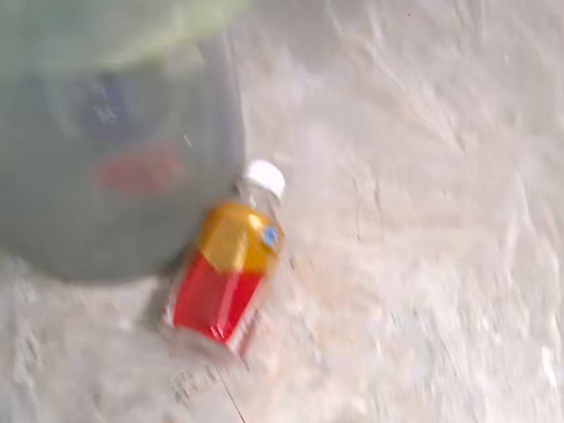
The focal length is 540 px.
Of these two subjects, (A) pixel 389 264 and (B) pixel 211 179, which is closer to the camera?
(B) pixel 211 179

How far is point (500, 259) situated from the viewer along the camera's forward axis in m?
0.390

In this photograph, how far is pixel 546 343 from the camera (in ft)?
1.183

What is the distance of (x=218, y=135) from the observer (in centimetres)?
35.5

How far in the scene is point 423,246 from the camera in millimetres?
400

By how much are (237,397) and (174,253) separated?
0.358ft

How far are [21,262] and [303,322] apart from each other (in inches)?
9.08

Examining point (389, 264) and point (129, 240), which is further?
point (389, 264)

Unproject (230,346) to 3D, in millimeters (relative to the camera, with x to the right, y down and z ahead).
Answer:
(-33, 82, 333)

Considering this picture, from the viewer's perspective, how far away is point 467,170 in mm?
424

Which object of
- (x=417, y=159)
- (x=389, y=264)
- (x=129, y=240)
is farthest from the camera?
(x=417, y=159)

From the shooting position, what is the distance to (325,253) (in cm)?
40.4

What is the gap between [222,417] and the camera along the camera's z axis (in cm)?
35.7

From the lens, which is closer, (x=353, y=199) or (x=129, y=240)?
(x=129, y=240)

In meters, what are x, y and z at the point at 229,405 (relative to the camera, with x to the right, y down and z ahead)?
(-0.037, 0.128, 0.361)

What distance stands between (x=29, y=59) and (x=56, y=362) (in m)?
0.251

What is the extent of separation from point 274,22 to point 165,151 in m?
0.236

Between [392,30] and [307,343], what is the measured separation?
267 mm

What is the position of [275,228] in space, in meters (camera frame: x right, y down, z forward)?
(-0.005, 0.013, 0.371)

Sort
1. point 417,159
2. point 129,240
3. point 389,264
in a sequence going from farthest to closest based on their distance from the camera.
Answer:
point 417,159 > point 389,264 > point 129,240

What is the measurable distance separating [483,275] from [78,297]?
30.2 cm

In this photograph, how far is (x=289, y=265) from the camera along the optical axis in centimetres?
40.2

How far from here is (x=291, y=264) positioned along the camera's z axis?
15.84 inches
